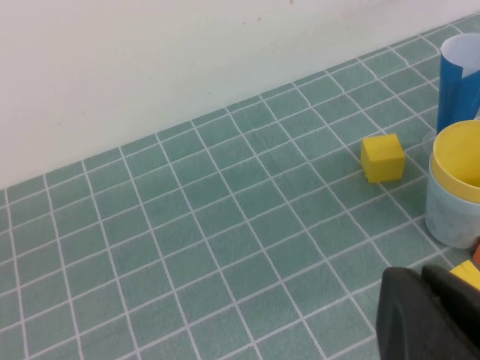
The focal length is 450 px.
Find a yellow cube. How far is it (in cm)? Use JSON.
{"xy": [382, 157], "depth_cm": 47.0}
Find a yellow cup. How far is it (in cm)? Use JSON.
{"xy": [455, 155], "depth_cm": 40.9}
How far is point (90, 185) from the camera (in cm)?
55.9
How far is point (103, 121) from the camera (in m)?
0.565
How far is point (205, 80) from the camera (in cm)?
58.2
